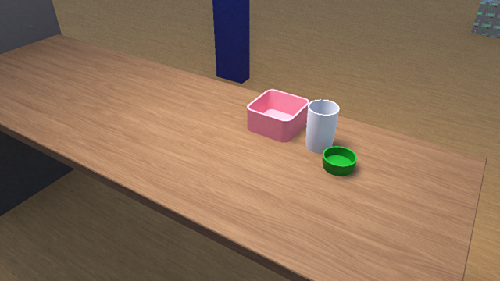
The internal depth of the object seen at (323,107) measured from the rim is 10.4 centimeters.
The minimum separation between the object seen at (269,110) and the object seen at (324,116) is 3.3 centimeters.
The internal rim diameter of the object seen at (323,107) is 6.7 centimeters.
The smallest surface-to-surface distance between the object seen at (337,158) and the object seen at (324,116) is 1.6 centimeters.
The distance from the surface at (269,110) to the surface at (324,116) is 24.8 centimeters.
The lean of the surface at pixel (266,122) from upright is 0 degrees.
